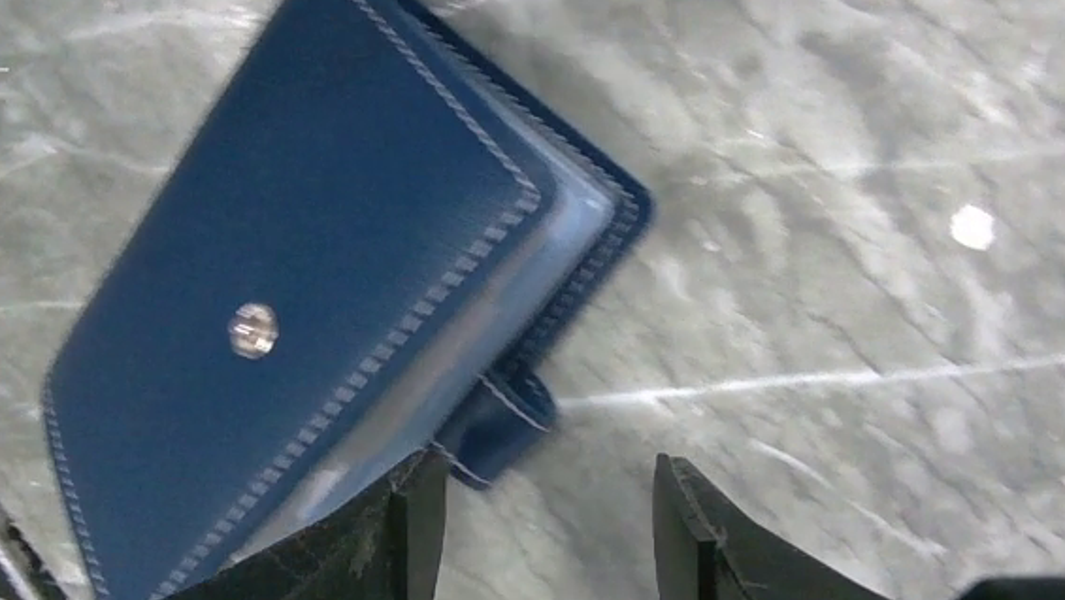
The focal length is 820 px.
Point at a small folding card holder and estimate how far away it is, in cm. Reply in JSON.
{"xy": [389, 229], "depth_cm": 12.1}
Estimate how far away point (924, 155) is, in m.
0.15
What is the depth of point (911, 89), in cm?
14.7
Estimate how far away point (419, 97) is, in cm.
12.2
